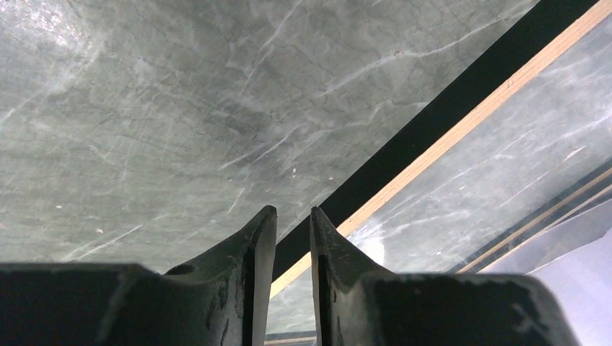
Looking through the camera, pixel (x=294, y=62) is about 12.1 cm away.
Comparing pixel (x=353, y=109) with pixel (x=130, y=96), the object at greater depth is pixel (x=353, y=109).
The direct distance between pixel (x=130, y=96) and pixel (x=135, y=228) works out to 7.3 cm.
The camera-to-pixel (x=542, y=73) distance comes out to 18.5 cm.
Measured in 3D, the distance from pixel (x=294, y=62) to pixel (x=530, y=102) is 17.3 cm.
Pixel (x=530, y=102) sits 20.3 cm from the camera.
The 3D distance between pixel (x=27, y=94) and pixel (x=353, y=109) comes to 12.2 cm.
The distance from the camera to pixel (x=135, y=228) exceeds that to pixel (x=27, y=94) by 5.7 cm.
